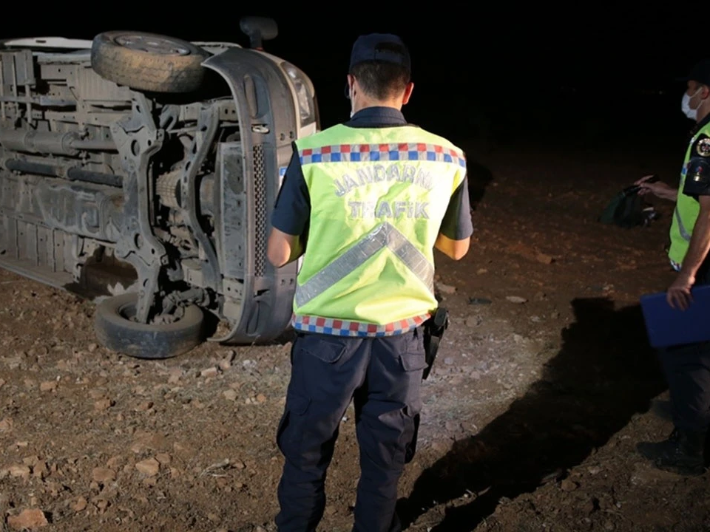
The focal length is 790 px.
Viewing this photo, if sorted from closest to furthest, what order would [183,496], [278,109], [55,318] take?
1. [183,496]
2. [278,109]
3. [55,318]

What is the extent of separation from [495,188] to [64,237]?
700cm

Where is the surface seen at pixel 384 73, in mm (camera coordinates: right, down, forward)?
(99, -642, 2624)

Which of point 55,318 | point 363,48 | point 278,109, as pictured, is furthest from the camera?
point 55,318

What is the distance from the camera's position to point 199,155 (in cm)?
499

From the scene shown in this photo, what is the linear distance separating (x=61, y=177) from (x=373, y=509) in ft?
14.6

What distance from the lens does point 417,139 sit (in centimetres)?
265

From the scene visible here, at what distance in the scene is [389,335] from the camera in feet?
9.02

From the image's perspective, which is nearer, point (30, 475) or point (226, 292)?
point (30, 475)

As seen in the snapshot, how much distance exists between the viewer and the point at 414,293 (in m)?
2.78

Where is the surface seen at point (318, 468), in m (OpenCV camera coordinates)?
(-0.13, 0.73, 2.82)

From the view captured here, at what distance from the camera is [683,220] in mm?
3824

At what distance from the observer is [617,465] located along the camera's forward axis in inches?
157

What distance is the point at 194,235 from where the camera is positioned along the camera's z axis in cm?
522

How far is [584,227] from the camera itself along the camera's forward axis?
928 cm

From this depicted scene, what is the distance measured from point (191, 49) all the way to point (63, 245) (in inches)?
91.5

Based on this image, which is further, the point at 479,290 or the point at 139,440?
the point at 479,290

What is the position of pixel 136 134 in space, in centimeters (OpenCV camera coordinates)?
(-147, -88, 521)

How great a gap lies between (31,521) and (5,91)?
4358mm

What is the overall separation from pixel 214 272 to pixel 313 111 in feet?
4.15

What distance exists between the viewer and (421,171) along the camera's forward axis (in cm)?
264

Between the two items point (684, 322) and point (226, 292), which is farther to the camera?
point (226, 292)

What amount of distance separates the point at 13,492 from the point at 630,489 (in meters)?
2.87
